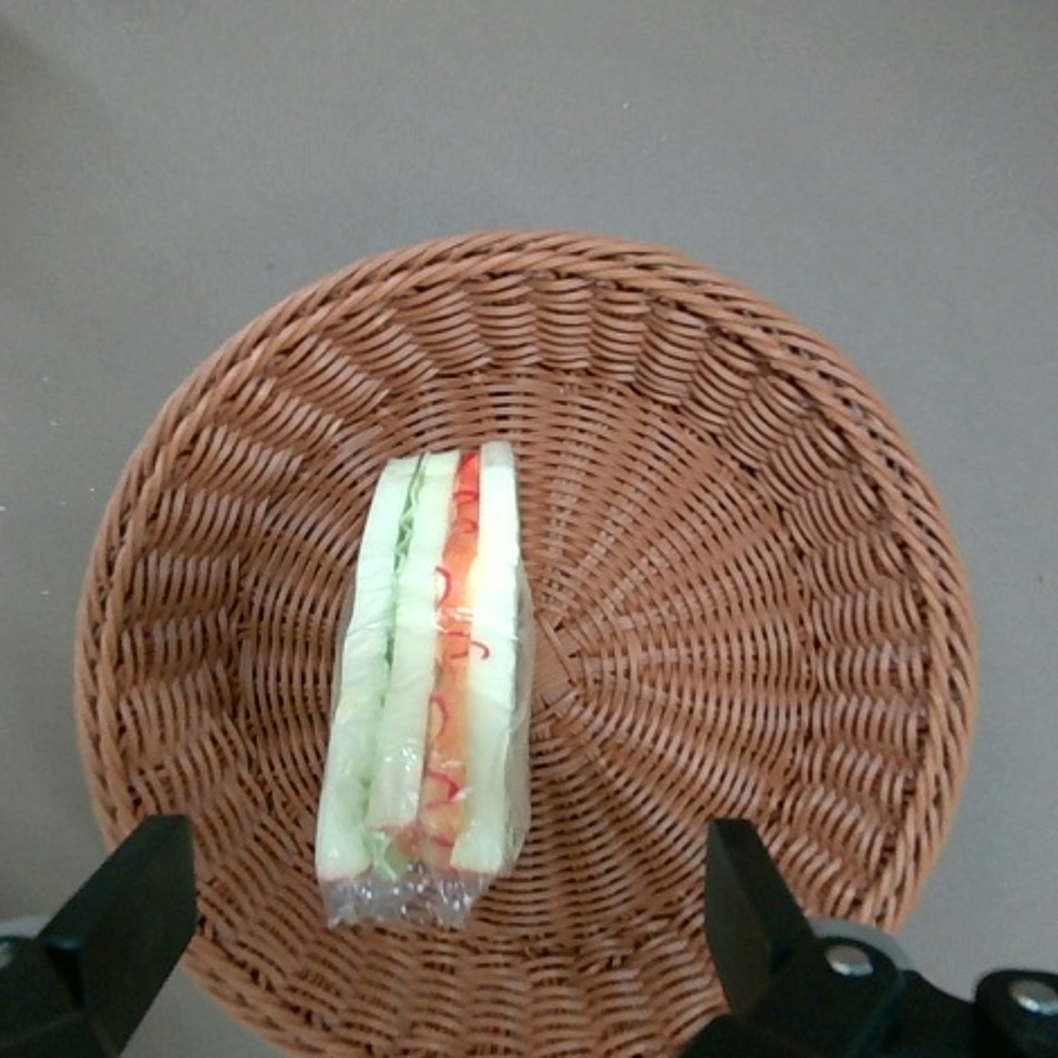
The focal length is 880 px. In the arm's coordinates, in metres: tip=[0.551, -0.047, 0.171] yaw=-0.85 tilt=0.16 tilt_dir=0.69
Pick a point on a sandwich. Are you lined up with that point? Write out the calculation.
Sandwich: at (433, 701)
Spot straight below the gripper: (472, 754)
Error right in the image ≈ -0.011 m
Error up in the image ≈ 0.012 m
Image right, in the arm's axes = (cos(yaw), sin(yaw)) = (cos(-0.85), sin(-0.85)) = (0.660, -0.751)
Image up, in the arm's axes = (-sin(yaw), cos(yaw)) = (0.751, 0.660)
Move = error right * image right + error up * image up = -0.011 * (0.660, -0.751) + 0.012 * (0.751, 0.660) = (0.002, 0.016) m
New position = tip + move = (0.551, -0.047) + (0.002, 0.016) = (0.553, -0.031) m
Length of the move = sqrt(0.002^2 + 0.016^2) = 0.016 m
Lined up (within 0.02 m)? 0.016 < 0.02, so yes
